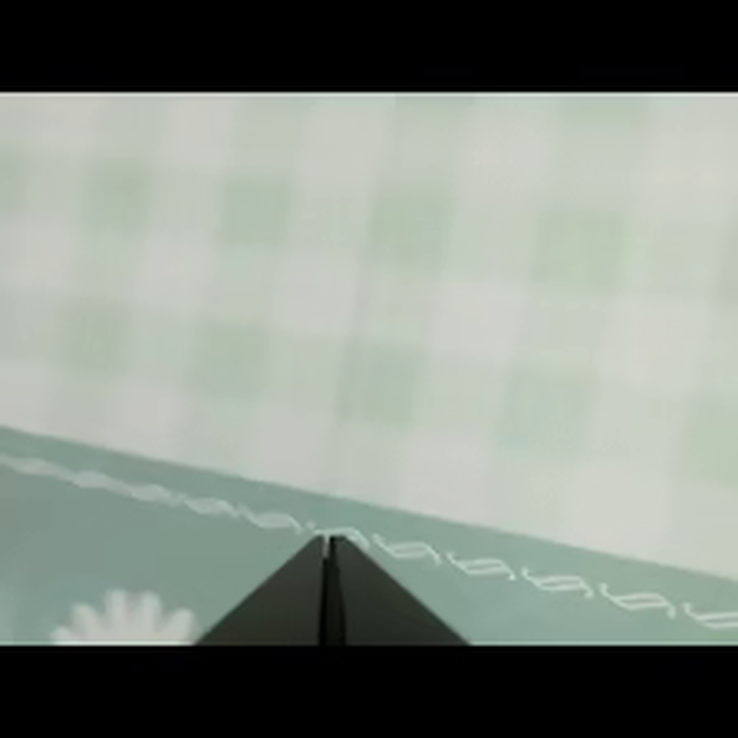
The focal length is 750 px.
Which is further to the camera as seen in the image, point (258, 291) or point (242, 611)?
point (258, 291)

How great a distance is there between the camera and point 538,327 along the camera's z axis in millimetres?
353

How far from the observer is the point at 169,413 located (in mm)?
400

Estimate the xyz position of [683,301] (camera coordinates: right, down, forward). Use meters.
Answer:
(0.162, -0.048, 0.337)

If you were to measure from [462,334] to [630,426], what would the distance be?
8.7 cm

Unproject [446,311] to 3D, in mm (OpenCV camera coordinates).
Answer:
(61, -47, 363)

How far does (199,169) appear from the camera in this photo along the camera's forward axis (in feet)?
1.270

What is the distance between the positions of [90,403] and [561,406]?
0.246 m

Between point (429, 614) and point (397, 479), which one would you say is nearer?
point (429, 614)

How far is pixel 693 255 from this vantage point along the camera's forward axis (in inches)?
13.17

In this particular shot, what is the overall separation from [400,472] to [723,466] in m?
0.144

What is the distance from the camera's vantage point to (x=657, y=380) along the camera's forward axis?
0.342 metres

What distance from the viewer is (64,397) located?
416 millimetres

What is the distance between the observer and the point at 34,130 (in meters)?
0.408

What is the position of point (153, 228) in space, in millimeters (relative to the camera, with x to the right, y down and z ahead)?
(-88, -95, 396)

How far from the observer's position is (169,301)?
0.397m

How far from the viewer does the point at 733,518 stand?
1.105 ft

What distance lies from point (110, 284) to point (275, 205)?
99 millimetres

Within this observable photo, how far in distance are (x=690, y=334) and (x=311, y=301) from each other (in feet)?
0.576

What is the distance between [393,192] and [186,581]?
0.753ft

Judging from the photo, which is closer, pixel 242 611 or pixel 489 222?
pixel 242 611
